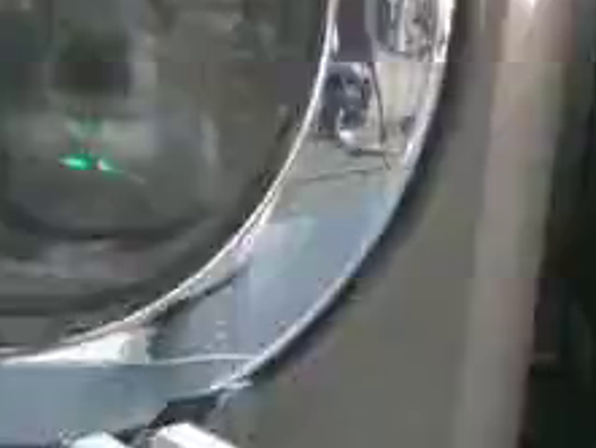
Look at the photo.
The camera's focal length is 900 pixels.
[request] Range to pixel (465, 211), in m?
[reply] Close to 0.551 m.
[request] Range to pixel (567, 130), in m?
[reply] Close to 0.539 m.
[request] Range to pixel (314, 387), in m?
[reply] Close to 0.583 m.
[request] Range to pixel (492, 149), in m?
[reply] Close to 0.543 m.
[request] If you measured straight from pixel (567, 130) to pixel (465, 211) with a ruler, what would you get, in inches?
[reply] ~3.2 in
